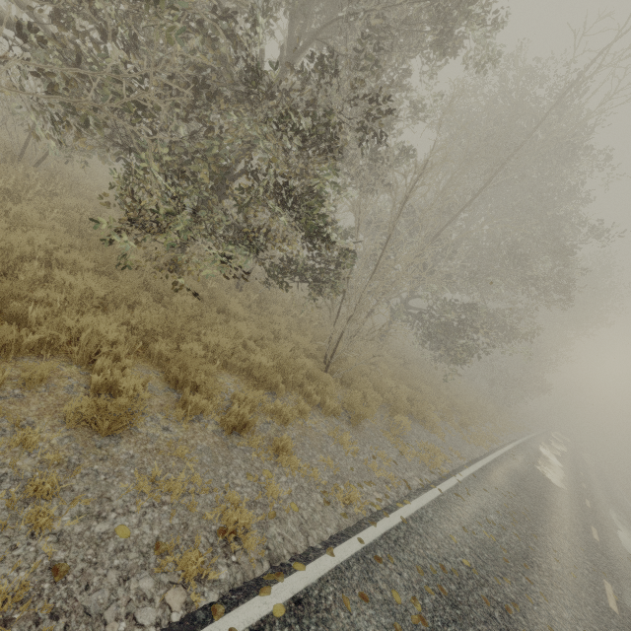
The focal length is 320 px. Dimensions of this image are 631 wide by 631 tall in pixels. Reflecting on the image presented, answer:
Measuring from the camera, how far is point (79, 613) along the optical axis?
2320 millimetres

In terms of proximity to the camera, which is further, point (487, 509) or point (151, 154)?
point (487, 509)

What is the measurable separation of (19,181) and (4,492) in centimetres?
798

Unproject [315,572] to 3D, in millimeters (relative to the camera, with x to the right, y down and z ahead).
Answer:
(6, 2914, 3580)

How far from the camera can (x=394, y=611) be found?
3676 millimetres

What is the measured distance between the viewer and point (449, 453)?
10.4 meters

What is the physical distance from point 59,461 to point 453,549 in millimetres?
5994

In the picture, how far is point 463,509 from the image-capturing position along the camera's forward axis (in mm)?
7035

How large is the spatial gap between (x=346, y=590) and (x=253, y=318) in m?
8.16

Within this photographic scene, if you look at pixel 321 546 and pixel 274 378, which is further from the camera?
pixel 274 378

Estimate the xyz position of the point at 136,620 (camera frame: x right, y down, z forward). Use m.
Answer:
(-1.40, 2.38, 2.46)

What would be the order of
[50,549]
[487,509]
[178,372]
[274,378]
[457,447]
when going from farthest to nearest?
1. [457,447]
2. [487,509]
3. [274,378]
4. [178,372]
5. [50,549]

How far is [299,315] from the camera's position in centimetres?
1334

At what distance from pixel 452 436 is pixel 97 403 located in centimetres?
1225

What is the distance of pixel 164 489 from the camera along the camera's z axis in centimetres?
348

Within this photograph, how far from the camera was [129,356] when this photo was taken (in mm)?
5496

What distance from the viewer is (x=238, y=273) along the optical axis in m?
12.8

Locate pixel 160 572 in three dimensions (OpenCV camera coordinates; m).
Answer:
(-1.39, 2.30, 2.83)

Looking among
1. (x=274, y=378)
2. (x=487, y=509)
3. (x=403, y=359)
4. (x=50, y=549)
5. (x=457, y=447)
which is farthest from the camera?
(x=403, y=359)

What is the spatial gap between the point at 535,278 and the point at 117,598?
19107 millimetres

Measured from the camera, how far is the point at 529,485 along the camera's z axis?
11.8 metres

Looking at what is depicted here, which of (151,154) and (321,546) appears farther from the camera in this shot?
(151,154)
